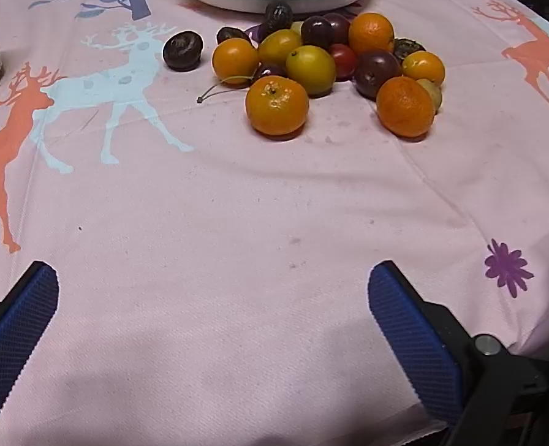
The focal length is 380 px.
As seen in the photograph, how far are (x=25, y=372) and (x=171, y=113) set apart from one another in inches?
8.05

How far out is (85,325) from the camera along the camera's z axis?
0.16 m

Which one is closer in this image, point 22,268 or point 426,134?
point 22,268

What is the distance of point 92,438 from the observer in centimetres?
12.9

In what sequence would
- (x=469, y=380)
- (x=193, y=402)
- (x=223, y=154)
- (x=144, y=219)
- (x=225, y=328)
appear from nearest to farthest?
(x=469, y=380) → (x=193, y=402) → (x=225, y=328) → (x=144, y=219) → (x=223, y=154)

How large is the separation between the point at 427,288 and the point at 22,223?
0.23 meters

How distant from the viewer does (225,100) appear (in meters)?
0.28

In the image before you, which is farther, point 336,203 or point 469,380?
point 336,203

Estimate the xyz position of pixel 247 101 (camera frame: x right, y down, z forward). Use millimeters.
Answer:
(-17, -81, 242)

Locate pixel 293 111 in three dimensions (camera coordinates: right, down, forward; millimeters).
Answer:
(13, -71, 235)

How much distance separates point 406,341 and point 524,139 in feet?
0.79

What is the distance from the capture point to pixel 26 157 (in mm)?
233

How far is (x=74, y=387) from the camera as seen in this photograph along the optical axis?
0.468 ft

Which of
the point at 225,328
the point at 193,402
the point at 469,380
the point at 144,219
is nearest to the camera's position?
the point at 469,380

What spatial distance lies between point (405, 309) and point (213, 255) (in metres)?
0.12

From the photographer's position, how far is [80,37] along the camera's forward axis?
0.34 m

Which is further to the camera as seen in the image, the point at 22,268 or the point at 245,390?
the point at 22,268

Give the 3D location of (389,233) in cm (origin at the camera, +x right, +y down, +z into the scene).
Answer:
(6.1, 0.7, 19.3)

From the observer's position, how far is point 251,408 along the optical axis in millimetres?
141

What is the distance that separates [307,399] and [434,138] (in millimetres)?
195

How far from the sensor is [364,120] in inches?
10.21

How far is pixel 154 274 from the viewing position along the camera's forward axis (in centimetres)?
18.3

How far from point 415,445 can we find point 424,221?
0.380ft
